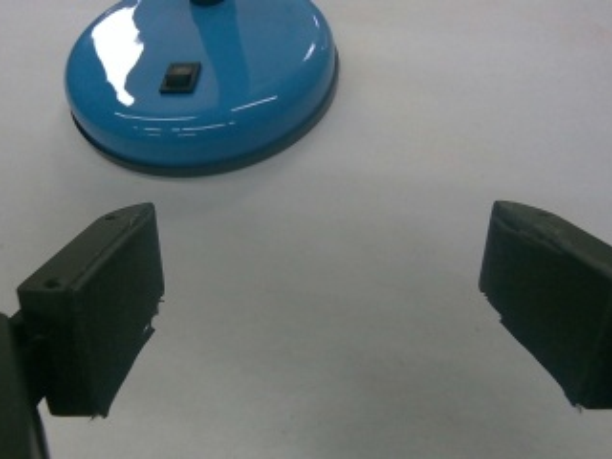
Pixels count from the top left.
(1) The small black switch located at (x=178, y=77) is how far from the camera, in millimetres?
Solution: ~185 mm.
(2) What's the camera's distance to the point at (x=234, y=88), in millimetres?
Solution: ~186 mm.
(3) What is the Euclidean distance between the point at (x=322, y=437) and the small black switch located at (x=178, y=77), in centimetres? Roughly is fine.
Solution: ~16 cm.
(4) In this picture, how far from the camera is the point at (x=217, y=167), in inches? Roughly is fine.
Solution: ~7 in.
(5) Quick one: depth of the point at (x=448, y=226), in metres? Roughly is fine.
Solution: ~0.17 m.
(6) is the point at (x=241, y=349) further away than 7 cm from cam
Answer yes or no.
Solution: Yes.
